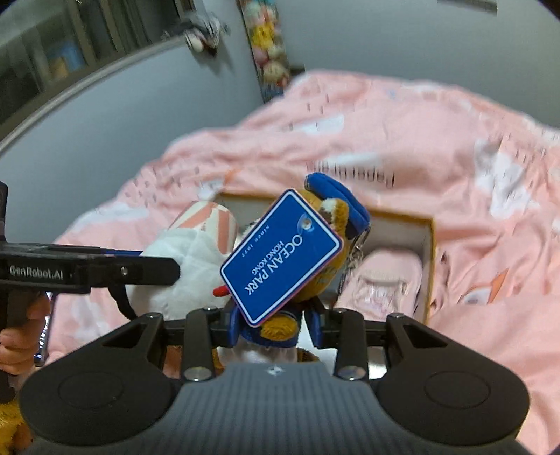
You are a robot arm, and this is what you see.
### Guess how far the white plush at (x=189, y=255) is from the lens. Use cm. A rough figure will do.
17 cm

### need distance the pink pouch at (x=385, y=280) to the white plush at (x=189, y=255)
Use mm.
213 mm

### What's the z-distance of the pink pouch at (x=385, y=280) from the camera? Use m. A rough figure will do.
0.28 m

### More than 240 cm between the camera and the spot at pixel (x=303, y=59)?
No

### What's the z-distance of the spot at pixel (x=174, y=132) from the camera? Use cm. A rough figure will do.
143 cm

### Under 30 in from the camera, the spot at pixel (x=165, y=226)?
Yes

